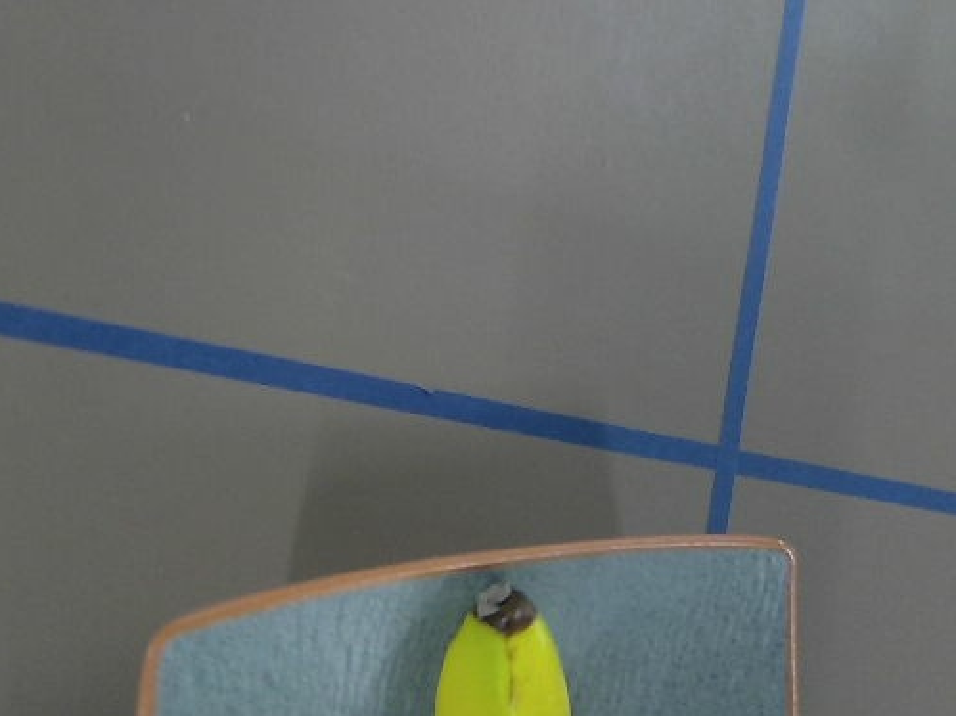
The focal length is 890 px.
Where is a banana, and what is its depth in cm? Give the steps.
Location: (502, 684)
Opposite edges: (445, 658), (558, 658)
Apparent size = 558 − 445 = 113 px
Real size ≈ 3.3 cm
Depth = focal length × real size ÷ apparent size = 890 × 3.3 ÷ 113 = 26.0 cm
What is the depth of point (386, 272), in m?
0.32
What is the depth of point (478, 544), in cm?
32.6
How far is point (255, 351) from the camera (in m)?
0.30
